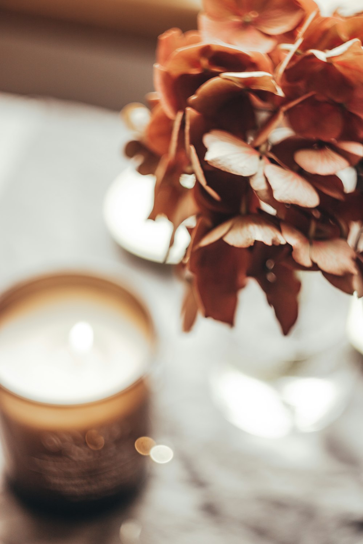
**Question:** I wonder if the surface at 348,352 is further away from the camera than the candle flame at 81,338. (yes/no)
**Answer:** Yes

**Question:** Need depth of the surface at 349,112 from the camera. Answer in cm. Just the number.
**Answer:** 30

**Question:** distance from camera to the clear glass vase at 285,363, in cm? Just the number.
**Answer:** 44

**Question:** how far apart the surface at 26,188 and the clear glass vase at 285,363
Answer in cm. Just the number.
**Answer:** 24

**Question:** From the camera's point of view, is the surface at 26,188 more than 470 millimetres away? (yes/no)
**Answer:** Yes

